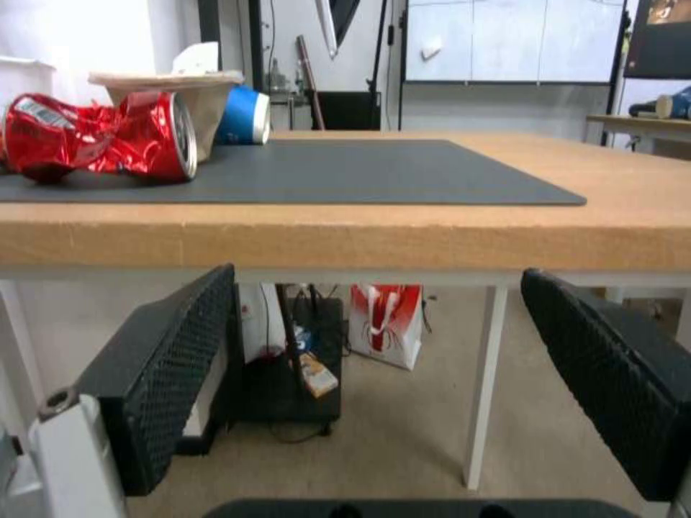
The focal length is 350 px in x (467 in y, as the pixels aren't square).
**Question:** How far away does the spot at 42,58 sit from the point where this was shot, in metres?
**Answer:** 0.796 m

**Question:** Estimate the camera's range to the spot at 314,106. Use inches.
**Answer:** 105.4 in

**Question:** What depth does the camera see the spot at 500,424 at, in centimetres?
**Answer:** 118.8 cm

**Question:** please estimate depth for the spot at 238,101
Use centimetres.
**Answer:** 50.6 cm

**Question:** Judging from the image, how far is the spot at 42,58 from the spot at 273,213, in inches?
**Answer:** 37.1 in

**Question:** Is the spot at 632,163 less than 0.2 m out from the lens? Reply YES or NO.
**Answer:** NO

